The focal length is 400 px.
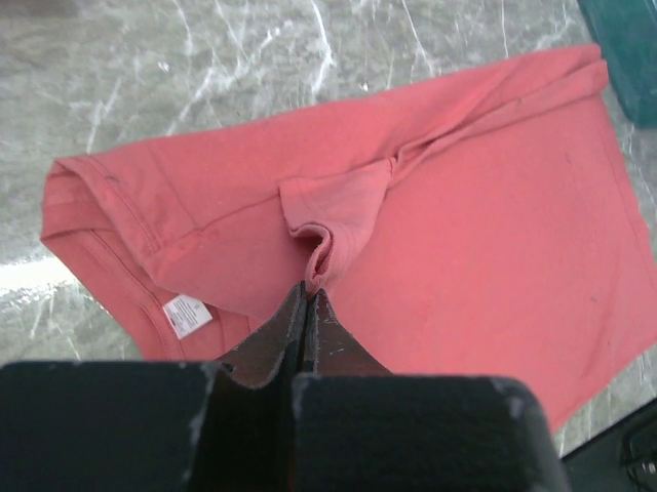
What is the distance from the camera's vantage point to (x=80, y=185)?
0.260 metres

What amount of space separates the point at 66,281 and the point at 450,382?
0.951 feet

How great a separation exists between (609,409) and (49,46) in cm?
64.9

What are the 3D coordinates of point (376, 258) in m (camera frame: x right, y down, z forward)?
(0.043, 0.009, 0.357)

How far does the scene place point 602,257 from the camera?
49.7cm

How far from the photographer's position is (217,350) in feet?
0.955

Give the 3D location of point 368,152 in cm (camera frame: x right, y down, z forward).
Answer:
(3.6, -8.6, 35.7)

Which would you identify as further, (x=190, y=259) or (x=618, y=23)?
(x=618, y=23)

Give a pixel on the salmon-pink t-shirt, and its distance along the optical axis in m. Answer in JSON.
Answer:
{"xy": [482, 205], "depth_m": 0.420}

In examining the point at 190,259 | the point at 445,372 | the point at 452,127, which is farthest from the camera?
the point at 452,127

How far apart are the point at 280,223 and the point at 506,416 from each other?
0.938 ft

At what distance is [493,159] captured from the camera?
435mm

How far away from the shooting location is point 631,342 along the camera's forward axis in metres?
0.497

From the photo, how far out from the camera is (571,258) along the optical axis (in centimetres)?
47.1

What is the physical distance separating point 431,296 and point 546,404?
18.9cm

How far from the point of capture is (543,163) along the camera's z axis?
472mm

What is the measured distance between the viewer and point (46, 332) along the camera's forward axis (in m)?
0.252
